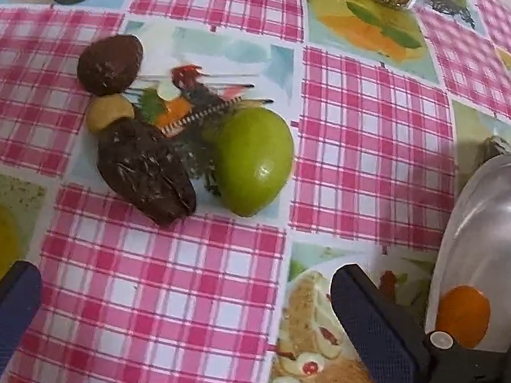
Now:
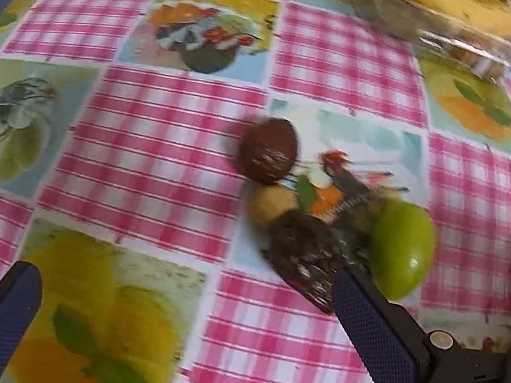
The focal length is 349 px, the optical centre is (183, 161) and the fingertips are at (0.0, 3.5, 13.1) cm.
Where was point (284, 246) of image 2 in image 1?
[105, 149]
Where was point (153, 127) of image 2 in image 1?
[16, 57]
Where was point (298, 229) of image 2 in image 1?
[122, 133]
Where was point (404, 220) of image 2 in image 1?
[250, 126]
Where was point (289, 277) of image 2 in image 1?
[113, 183]
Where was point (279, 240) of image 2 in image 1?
[102, 145]
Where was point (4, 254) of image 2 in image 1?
out of view
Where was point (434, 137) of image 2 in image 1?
[311, 52]
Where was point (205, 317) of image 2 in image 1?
[42, 231]
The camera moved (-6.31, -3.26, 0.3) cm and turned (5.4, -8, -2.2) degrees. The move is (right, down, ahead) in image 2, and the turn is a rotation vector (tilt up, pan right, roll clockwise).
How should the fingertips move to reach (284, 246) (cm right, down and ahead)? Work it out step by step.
Same point in image 1: (105, 149)
Lens distortion: small
With the camera's turn undone = (105, 149) rotated by (-5.4, 8, 2.2) degrees = (155, 180)
Shift in x = 155 − 284 = -129 px
Pixels from centre = 155 − 183 = -28 px
Depth = (focal length × move right − pixels from centre × move ahead) ÷ shift = (349 × (-6.31) − (-28) × 0.3) ÷ (-129) = (-2202.19 − (-8.4)) ÷ (-129) = -2193.79 ÷ (-129) = 17.0 cm
Right of the camera ≈ 5.2 cm
Down from the camera ≈ 4.3 cm
Offset = (right, down, depth) − fingertips = (5.2, 4.3, 17.0) − (0.0, 3.5, 13.1) = (5.2, 0.8, 3.9) cm
Between the fingers? no
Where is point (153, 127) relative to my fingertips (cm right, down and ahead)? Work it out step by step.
Same point in image 1: (16, 57)
Lens distortion: too large to triangulate
Depth ≈ 23.3 cm
Right of the camera = (x − centre x) × depth ÷ focal length = (153 − 183) × 23.3 ÷ 349 = -2.0 cm
Down from the camera = (y − centre y) × depth ÷ focal length = (127 − 161) × 23.3 ÷ 349 = -2.3 cm
Offset = (right, down, depth) − fingertips = (-2.0, -2.3, 23.3) − (0.0, 3.5, 13.1) = (-2.0, -5.8, 10.2) cm
Between the fingers? no
